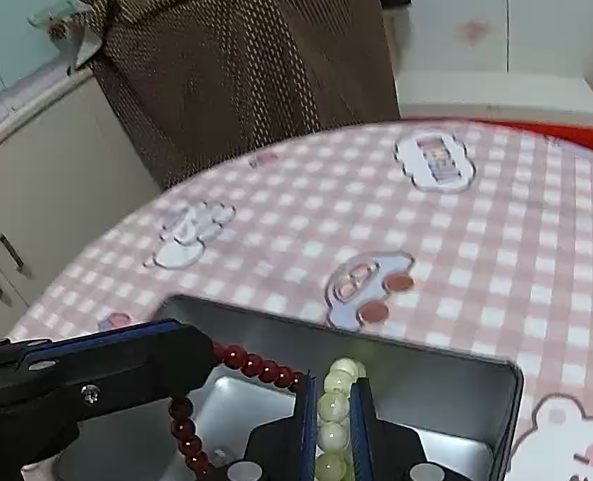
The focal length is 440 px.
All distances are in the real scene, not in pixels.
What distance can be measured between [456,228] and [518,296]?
0.224ft

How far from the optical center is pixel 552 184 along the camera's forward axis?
0.283 metres

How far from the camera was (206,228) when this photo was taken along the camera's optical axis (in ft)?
1.119

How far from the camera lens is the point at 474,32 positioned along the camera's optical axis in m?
1.215

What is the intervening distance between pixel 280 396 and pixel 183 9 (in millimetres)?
757

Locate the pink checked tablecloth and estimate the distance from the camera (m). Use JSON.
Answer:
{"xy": [576, 260], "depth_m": 0.226}

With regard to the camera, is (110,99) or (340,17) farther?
(110,99)

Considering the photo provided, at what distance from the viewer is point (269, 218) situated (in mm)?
329

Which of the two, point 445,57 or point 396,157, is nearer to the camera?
point 396,157

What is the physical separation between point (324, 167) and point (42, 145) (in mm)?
681

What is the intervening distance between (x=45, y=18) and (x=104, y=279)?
824 millimetres

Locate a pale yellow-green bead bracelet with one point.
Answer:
(332, 437)

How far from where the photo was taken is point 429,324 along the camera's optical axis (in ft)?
0.725

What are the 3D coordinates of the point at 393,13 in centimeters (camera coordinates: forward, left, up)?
(127.4, -30.0, 74.8)

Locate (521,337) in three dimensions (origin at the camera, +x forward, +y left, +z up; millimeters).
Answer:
(199, -114, -48)

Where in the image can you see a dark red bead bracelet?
[256, 366]

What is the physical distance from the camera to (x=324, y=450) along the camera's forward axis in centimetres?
11.7

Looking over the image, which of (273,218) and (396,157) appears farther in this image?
(396,157)

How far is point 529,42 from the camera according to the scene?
1158 millimetres

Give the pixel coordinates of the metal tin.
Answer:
[498, 408]

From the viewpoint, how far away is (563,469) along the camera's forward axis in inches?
5.56
